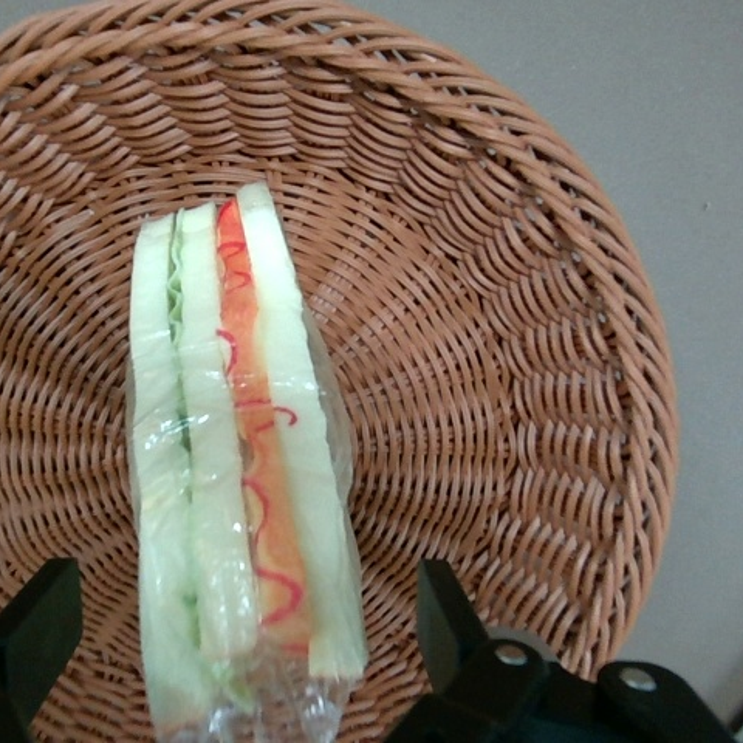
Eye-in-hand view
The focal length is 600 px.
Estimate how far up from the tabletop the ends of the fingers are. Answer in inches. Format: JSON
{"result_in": 3.5}
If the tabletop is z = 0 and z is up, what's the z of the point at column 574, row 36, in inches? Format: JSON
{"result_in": 0.0}
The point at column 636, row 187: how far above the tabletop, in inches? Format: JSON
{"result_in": 0.0}
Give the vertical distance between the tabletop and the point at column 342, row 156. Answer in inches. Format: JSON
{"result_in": 0.8}
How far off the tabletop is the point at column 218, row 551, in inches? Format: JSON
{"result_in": 4.7}
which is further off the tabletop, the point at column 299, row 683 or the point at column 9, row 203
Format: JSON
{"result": "point at column 299, row 683"}
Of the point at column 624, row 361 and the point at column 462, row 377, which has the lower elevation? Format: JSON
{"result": "point at column 462, row 377"}
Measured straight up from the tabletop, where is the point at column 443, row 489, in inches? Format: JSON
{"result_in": 0.7}
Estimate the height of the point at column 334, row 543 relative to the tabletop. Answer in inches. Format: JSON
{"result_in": 4.6}
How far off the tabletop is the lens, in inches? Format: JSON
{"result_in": 9.4}
